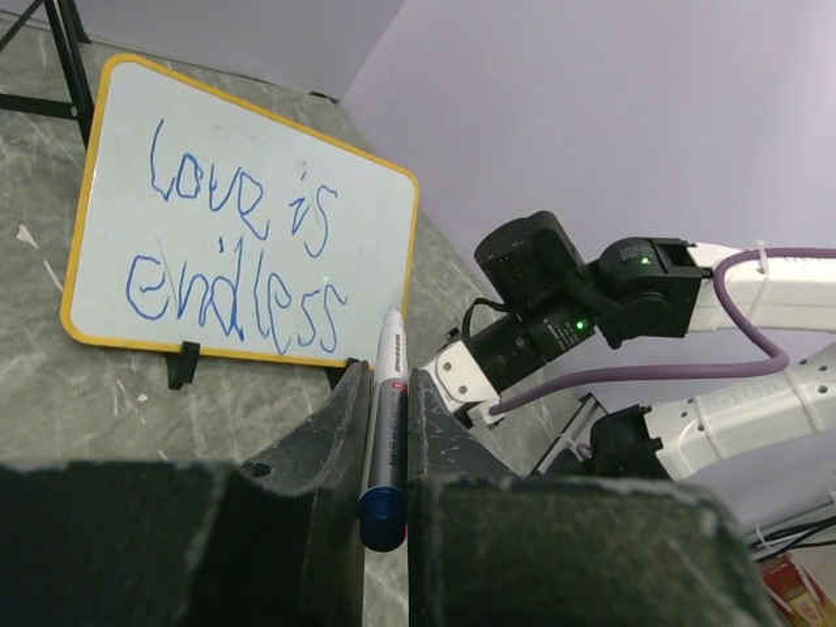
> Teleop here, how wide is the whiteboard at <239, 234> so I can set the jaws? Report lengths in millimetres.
209
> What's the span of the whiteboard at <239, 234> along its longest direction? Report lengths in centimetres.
29.6
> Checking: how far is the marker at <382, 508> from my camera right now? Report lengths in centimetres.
9.3
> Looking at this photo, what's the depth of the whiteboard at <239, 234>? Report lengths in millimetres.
421
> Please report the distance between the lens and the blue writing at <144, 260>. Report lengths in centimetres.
37.5
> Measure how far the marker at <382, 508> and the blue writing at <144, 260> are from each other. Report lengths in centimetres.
35.1
